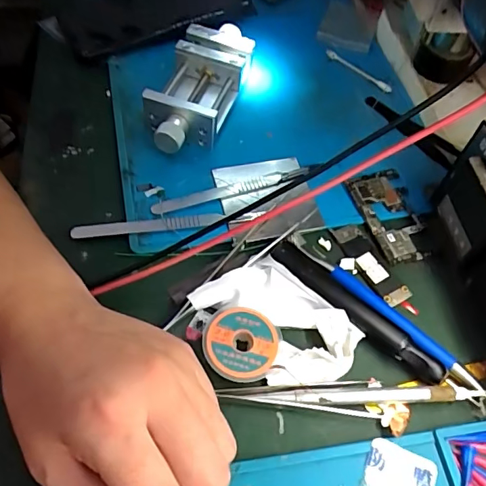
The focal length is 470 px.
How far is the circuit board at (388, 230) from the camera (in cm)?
33.7
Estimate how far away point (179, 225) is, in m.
0.31
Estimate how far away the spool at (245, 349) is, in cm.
27.2
